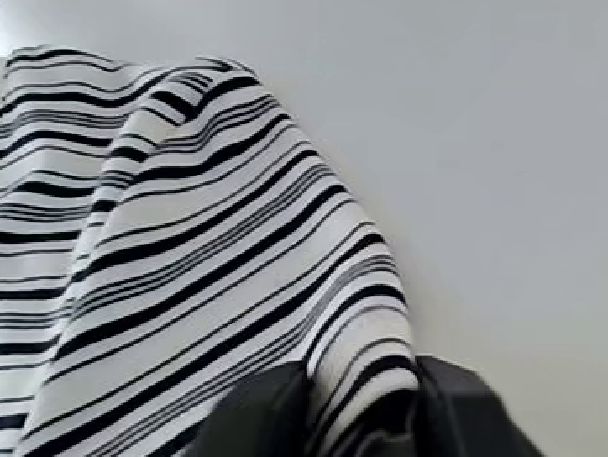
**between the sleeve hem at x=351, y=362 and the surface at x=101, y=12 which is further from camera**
The surface at x=101, y=12.

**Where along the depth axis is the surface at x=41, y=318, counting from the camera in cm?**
Around 15.0 cm.

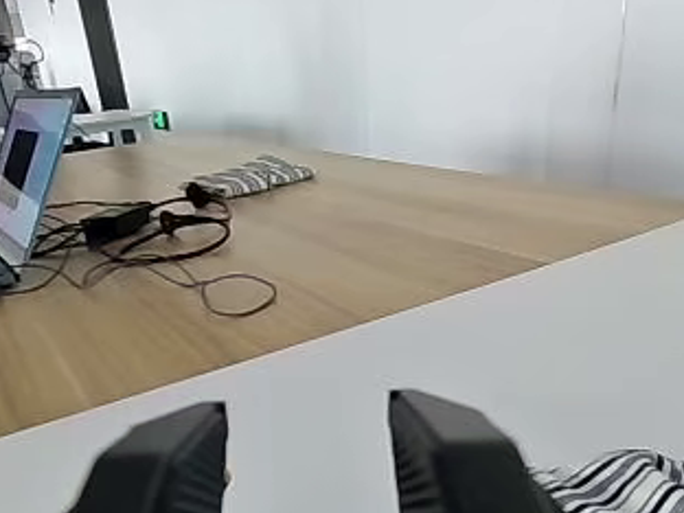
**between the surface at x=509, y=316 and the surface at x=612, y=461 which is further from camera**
The surface at x=509, y=316.

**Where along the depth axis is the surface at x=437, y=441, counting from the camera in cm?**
Around 7.5 cm.

